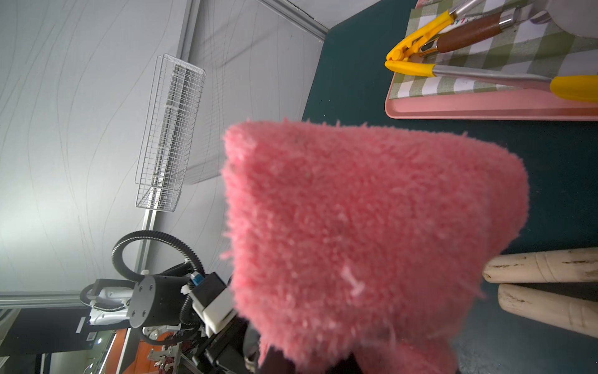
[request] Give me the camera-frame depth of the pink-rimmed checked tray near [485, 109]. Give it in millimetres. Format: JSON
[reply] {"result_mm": 257}
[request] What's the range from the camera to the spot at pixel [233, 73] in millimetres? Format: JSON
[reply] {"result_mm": 695}
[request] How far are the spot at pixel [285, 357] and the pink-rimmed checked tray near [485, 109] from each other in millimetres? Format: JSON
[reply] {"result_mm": 327}
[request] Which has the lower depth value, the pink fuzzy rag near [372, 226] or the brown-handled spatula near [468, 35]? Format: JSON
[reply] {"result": "pink fuzzy rag"}
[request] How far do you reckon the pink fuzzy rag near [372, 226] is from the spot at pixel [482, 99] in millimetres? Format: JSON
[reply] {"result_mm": 307}
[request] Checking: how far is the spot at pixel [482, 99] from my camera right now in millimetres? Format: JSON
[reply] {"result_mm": 260}
